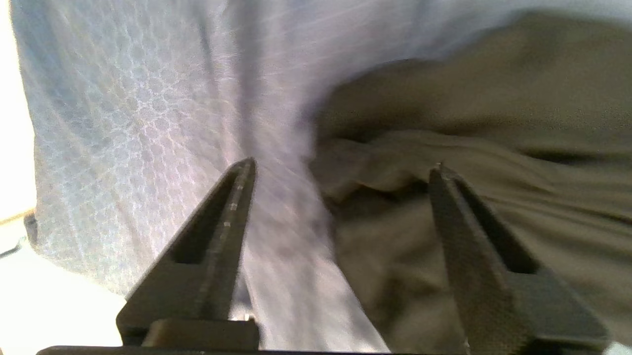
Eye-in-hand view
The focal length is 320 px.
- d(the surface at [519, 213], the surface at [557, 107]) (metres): 0.04
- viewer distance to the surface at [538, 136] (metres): 0.12
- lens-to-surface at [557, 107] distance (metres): 0.12
